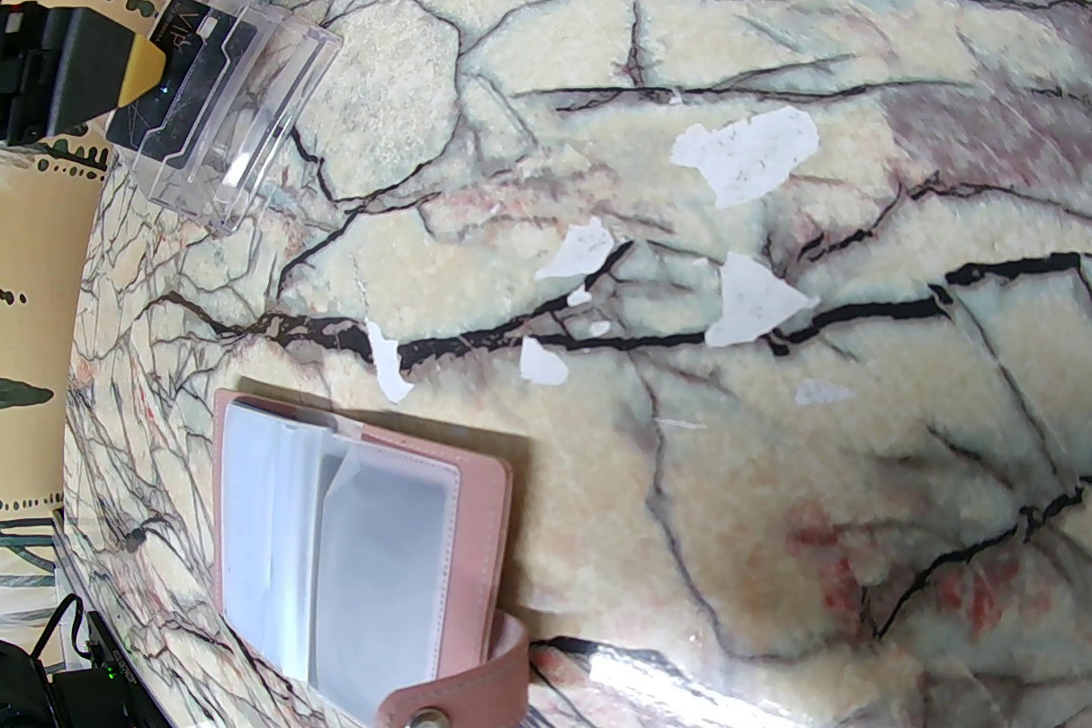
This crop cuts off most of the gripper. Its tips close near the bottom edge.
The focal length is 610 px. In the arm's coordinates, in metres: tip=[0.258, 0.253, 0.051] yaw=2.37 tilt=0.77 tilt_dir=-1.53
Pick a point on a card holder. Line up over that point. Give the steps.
Card holder: at (358, 538)
Where the gripper would land: (652, 622)
Error right in the image ≈ -0.088 m
Error up in the image ≈ 0.013 m
Image right, in the arm's axes = (cos(yaw), sin(yaw)) = (cos(2.37), sin(2.37)) = (-0.717, 0.697)
Image up, in the arm's axes = (-sin(yaw), cos(yaw)) = (-0.697, -0.717)
Move = error right · image right + error up · image up = -0.088 · (-0.717, 0.697) + 0.013 · (-0.697, -0.717) = (0.054, -0.071) m
Goal = tip + move = (0.258, 0.253) + (0.054, -0.071) = (0.312, 0.182) m
Length of the move = √(0.054² + (-0.071)²) = 0.089 m
Lined up before the move (within 0.02 m)? 0.089 ≥ 0.02, so no
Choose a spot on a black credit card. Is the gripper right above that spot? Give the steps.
Black credit card: at (202, 49)
Where the gripper would land: (652, 622)
Error right in the image ≈ -0.193 m
Error up in the image ≈ 0.227 m
Image right, in the arm's axes = (cos(yaw), sin(yaw)) = (cos(2.37), sin(2.37)) = (-0.717, 0.697)
Image up, in the arm's axes = (-sin(yaw), cos(yaw)) = (-0.697, -0.717)
Move = error right · image right + error up · image up = -0.193 · (-0.717, 0.697) + 0.227 · (-0.697, -0.717) = (-0.020, -0.297) m
Goal = tip + move = (0.258, 0.253) + (-0.020, -0.297) = (0.238, -0.044) m
Length of the move = √((-0.020)² + (-0.297)²) = 0.298 m
Lined up (within 0.02 m)? 0.298 ≥ 0.02, so no
